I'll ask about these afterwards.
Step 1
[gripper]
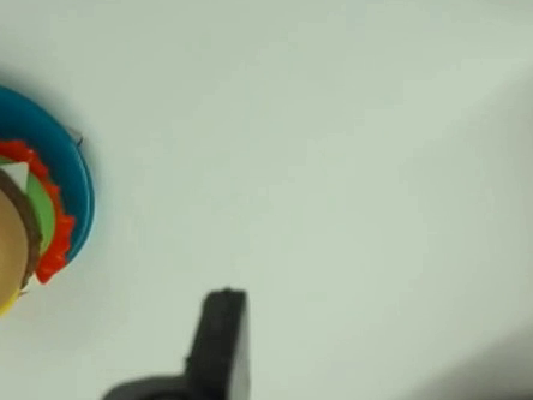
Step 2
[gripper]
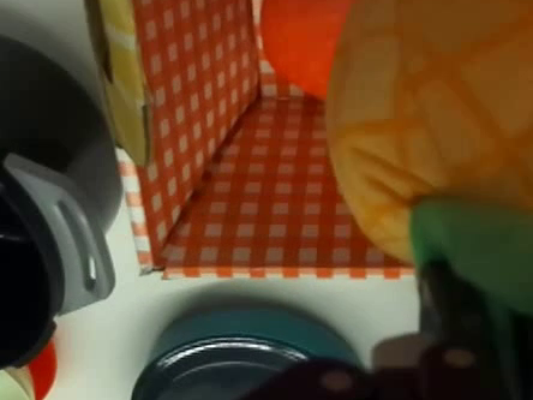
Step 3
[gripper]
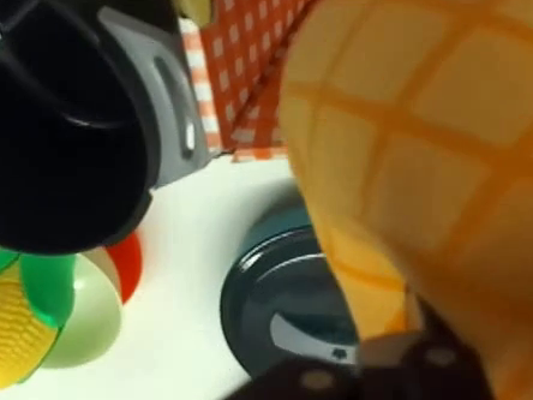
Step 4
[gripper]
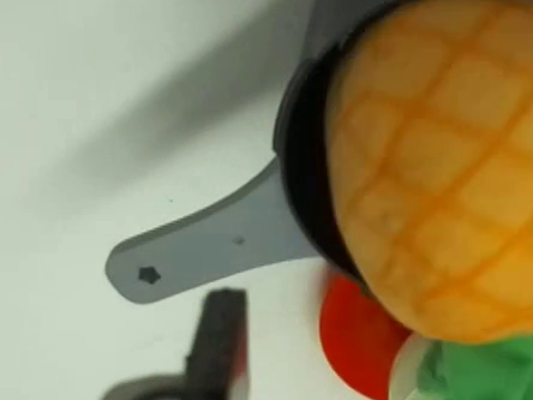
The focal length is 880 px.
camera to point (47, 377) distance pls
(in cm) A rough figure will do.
The distance from the camera to point (47, 377) comes out to 40 centimetres.

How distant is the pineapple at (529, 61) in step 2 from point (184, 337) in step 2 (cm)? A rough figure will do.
The estimated distance from the pineapple at (529, 61) in step 2 to point (184, 337) in step 2 is 27 centimetres.

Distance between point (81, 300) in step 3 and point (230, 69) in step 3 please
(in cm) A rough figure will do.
Taking depth into account, point (81, 300) in step 3 and point (230, 69) in step 3 are 18 centimetres apart.

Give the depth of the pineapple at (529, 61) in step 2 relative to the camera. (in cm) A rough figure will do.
From the lens, the pineapple at (529, 61) in step 2 is about 15 centimetres away.

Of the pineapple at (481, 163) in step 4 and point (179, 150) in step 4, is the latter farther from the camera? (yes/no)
yes

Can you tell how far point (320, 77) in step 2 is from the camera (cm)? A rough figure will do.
Point (320, 77) in step 2 is at a depth of 29 centimetres.

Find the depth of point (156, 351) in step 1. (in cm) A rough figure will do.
The camera is separated from point (156, 351) in step 1 by 43 centimetres.

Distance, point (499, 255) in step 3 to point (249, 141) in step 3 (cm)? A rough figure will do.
The distance from point (499, 255) in step 3 to point (249, 141) in step 3 is 14 centimetres.

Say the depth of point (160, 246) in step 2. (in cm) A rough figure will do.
Point (160, 246) in step 2 lies at roughly 29 centimetres from the camera.

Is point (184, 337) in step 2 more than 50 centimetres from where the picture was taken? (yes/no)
no

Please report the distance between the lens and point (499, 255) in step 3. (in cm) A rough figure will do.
From the lens, point (499, 255) in step 3 is about 14 centimetres away.

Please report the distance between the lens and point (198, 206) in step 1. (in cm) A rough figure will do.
From where the picture was taken, point (198, 206) in step 1 is about 39 centimetres away.

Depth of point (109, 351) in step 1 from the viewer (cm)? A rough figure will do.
From the lens, point (109, 351) in step 1 is about 43 centimetres away.

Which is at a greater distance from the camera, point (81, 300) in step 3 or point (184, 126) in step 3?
Comparing point (81, 300) in step 3 with point (184, 126) in step 3, the object at greater depth is point (81, 300) in step 3.

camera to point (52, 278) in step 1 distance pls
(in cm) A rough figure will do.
Point (52, 278) in step 1 has a depth from the camera of 41 centimetres.

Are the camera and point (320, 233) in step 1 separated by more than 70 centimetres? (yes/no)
no

